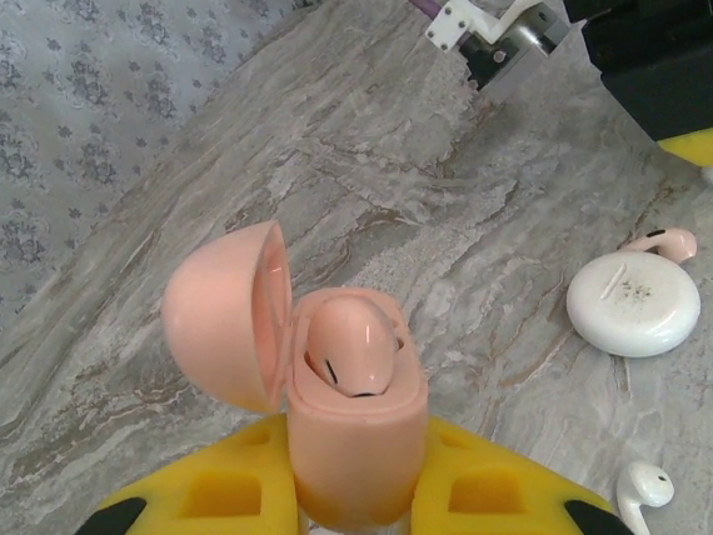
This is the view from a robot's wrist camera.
Looking through the camera, the pink charging case @ x=355, y=428 is about 6.1 centimetres away.
Weighing pixel x=283, y=335 against pixel x=582, y=250 for camera distance, the nearer is pixel x=283, y=335.
From the lens, pixel x=63, y=261 is about 51.9 centimetres away.
Ranking pixel x=10, y=228 and pixel x=322, y=176 by depth, the farther comes out as pixel x=10, y=228.
Between pixel x=273, y=495 and pixel x=224, y=193, the one closer to the camera is pixel x=273, y=495.
distance from pixel x=322, y=176 to the pink charging case @ x=355, y=428 is roughly 34.8 centimetres
